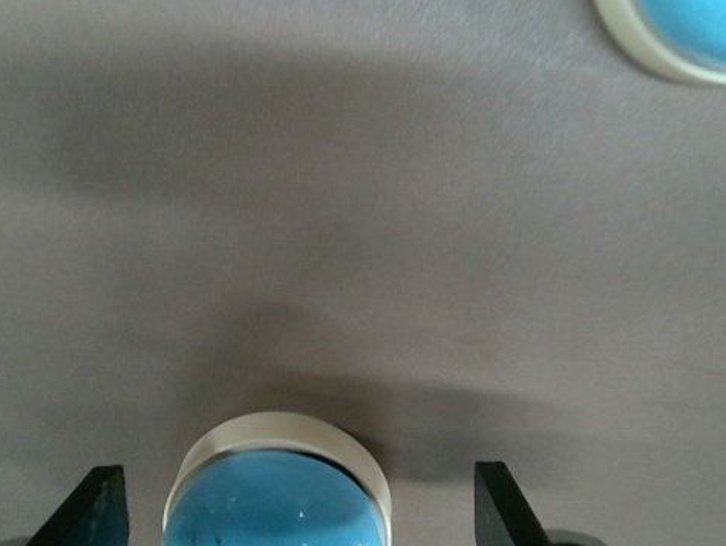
**Question:** So how far away from us is point (360, 183) in this picture?
**Answer:** 14.3 centimetres

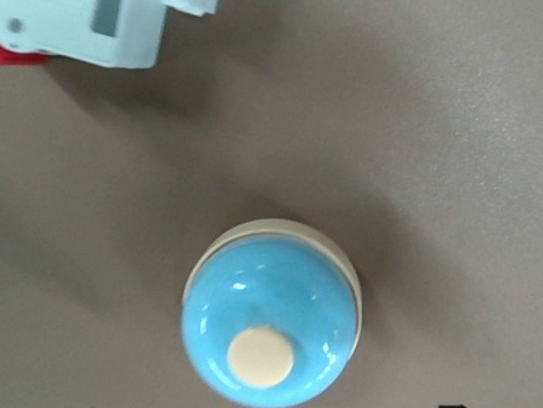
**Question:** So how far away from us is point (177, 114) in this picture?
**Answer:** 20.1 centimetres

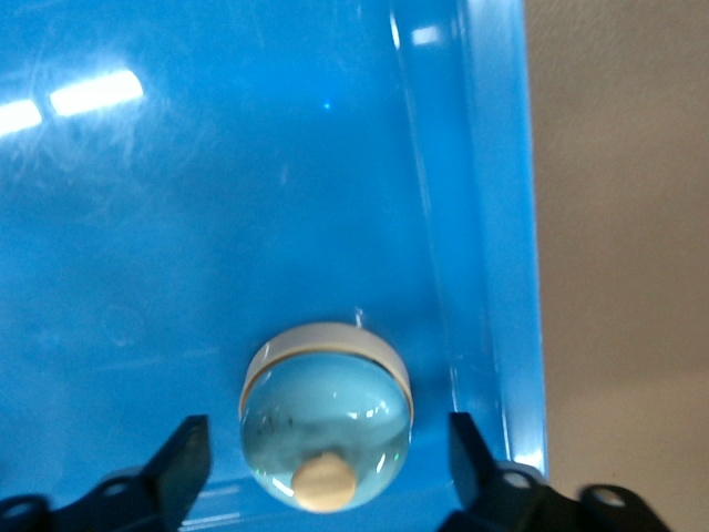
**Question:** So how far away from us is point (548, 33) in this picture?
**Answer:** 12.1 centimetres

